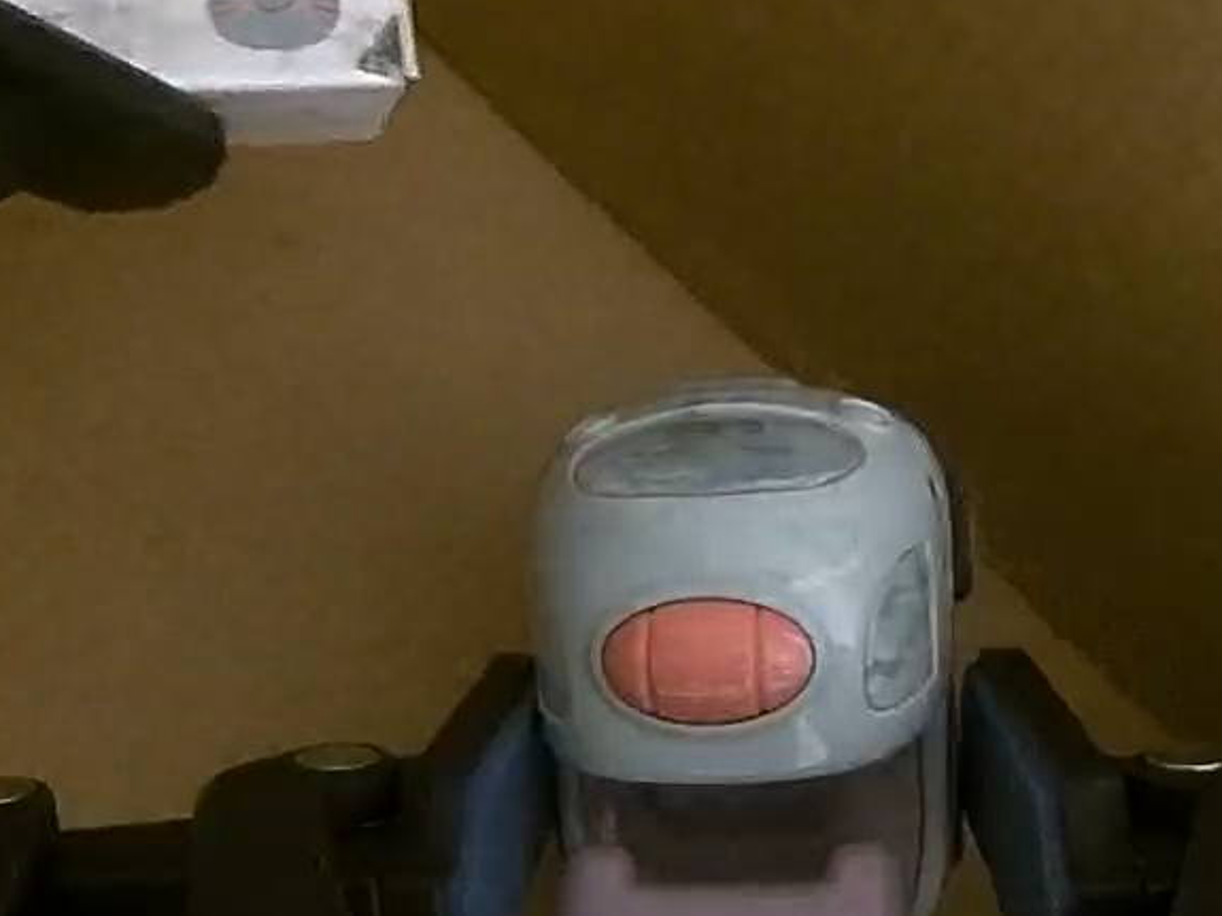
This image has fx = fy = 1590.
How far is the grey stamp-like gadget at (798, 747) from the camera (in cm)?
13.0
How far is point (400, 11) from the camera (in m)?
0.15
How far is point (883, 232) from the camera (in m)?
0.18
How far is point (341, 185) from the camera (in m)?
0.21
